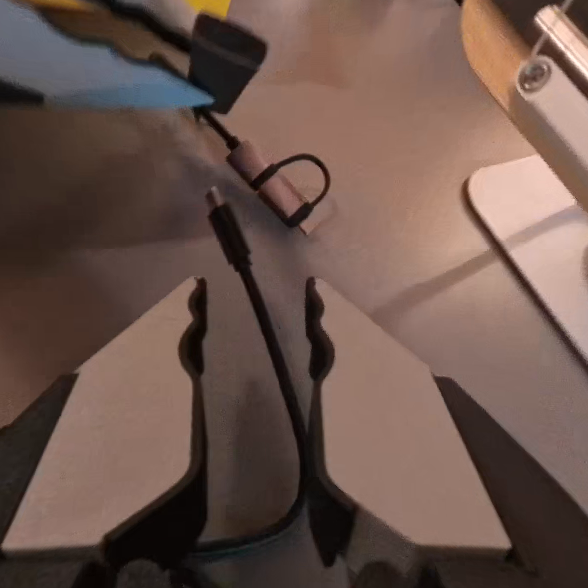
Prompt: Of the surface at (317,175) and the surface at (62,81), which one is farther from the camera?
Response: The surface at (317,175).

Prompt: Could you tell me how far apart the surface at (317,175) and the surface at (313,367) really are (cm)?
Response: 17.8 cm.

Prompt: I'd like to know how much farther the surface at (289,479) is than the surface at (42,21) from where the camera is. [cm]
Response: 2.8 cm.

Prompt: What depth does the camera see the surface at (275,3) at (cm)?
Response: 34.0 cm.

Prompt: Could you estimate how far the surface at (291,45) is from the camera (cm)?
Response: 32.2 cm.

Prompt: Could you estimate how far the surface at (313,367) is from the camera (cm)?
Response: 11.3 cm.

